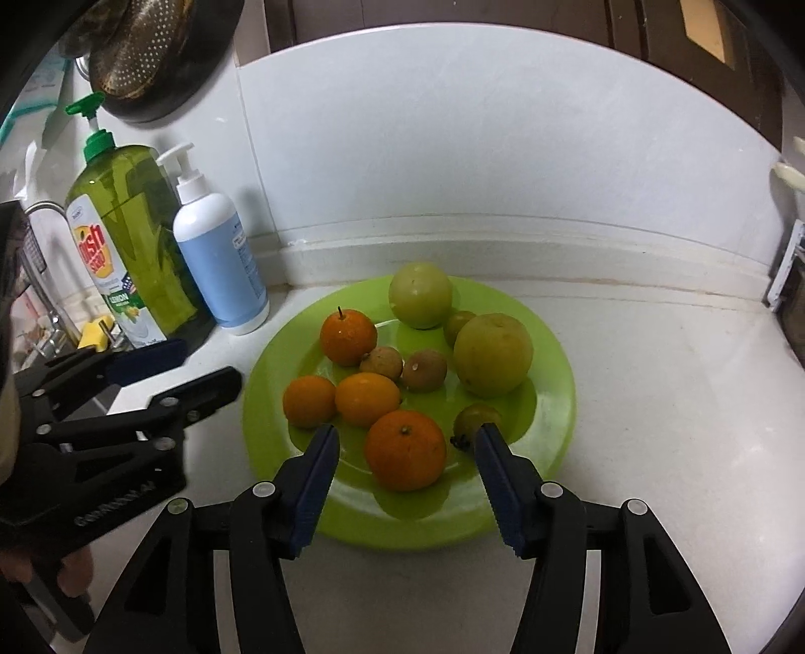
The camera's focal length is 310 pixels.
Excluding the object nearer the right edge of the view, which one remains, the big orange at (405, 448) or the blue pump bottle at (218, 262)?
the blue pump bottle
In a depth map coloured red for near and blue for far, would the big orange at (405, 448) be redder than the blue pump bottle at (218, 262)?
yes
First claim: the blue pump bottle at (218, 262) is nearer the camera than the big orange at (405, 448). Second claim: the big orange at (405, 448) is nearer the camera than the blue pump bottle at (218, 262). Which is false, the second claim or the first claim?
the first claim
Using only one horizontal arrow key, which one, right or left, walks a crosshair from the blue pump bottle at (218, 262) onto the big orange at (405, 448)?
right
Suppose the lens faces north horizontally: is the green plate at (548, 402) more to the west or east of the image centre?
east
